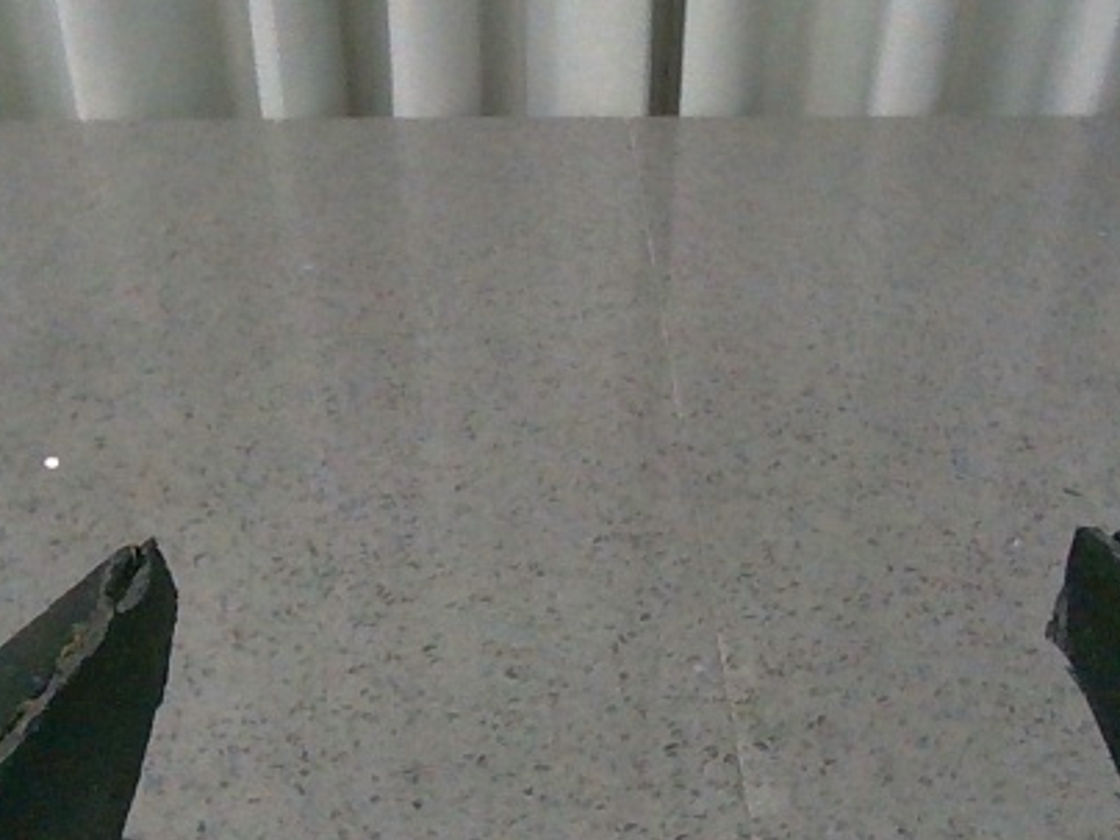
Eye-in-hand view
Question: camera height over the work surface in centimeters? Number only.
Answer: 23.3

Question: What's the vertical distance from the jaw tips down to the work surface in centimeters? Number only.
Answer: 16.3

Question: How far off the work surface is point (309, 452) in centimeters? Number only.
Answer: 0.0

